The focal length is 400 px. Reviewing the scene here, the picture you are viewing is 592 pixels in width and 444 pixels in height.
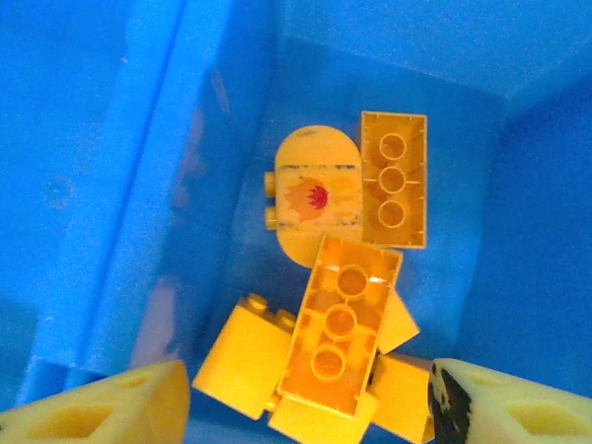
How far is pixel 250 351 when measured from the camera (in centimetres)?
16.4

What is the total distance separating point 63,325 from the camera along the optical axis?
8.9 cm

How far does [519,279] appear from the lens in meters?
0.167

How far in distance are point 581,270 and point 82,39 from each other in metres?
0.247

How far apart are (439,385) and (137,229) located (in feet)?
0.247

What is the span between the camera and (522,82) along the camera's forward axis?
0.628ft

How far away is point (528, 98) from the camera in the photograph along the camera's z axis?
7.66 inches

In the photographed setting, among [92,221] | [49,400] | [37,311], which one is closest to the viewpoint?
[49,400]

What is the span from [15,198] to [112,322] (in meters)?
0.150

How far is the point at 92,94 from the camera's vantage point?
0.669ft

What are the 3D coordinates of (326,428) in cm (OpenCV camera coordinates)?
(1.3, 8.5, 16.2)

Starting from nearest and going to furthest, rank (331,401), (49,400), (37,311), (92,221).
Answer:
(49,400), (92,221), (331,401), (37,311)

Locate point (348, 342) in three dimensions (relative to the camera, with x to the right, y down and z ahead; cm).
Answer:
(2.0, 4.7, 15.4)

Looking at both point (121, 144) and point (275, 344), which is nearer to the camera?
point (121, 144)

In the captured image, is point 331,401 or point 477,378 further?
point 331,401

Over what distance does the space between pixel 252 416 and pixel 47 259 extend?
0.415 ft

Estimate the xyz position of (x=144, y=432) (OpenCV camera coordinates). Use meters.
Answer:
(-0.027, 0.037, 0.070)

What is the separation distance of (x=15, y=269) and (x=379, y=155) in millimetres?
185

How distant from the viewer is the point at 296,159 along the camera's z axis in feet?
0.568

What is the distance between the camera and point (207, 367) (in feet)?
0.536

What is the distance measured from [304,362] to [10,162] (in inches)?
6.85

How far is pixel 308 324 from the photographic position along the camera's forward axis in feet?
0.511
